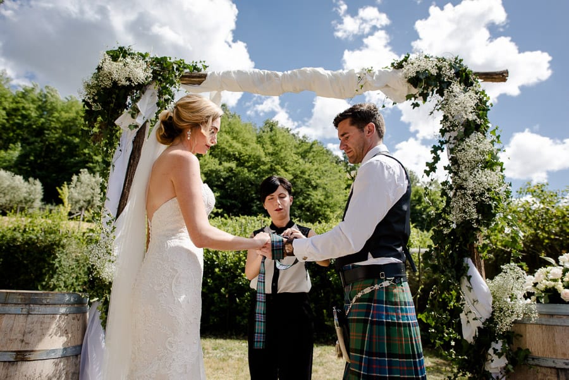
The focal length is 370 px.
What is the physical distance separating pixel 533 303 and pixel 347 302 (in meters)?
1.84

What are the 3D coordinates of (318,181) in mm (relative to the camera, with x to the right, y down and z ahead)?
(2249, -589, 24641)

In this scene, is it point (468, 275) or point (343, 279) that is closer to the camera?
point (343, 279)

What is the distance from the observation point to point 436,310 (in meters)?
3.49

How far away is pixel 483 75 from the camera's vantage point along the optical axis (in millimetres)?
3867

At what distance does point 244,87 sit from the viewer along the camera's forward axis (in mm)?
4336

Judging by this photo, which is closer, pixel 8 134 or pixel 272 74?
pixel 272 74

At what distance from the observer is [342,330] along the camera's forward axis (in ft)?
7.25

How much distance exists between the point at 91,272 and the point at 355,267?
8.78 ft

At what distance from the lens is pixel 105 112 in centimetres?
400

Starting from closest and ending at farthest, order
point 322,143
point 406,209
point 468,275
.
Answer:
point 406,209 → point 468,275 → point 322,143

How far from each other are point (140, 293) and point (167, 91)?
2.64 metres

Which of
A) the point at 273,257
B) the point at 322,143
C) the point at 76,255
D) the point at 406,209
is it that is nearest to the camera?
the point at 406,209

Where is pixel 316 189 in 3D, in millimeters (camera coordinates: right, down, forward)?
(2147, -43, 24922)

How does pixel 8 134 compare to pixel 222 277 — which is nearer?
pixel 222 277

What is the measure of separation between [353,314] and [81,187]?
3493 cm

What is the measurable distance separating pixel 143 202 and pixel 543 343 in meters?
3.11

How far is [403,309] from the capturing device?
6.80 ft

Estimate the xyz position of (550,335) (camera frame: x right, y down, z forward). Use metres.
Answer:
(2.01, 1.10, 2.79)

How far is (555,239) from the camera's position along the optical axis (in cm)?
574

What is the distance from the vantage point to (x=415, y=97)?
13.0 feet

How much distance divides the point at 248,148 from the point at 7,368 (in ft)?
81.0

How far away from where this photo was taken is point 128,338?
217cm
